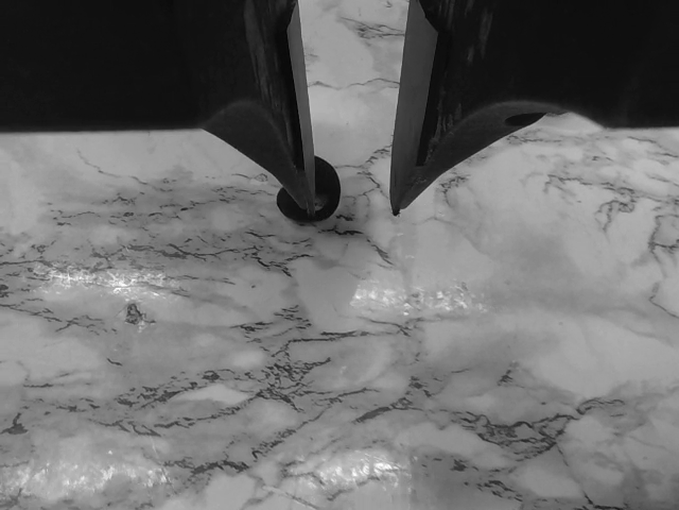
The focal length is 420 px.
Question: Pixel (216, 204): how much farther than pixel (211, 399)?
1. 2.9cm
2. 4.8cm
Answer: 1

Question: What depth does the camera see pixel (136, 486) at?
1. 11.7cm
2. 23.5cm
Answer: 1

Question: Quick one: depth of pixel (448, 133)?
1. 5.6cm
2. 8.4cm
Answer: 2

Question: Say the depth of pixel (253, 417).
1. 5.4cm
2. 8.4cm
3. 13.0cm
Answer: 3

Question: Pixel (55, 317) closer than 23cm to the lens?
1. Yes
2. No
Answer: 1

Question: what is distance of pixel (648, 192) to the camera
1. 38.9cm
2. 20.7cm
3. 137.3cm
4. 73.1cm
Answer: 2

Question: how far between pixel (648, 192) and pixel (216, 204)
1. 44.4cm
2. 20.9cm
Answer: 2

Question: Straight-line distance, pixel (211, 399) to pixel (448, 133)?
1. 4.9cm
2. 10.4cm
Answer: 2

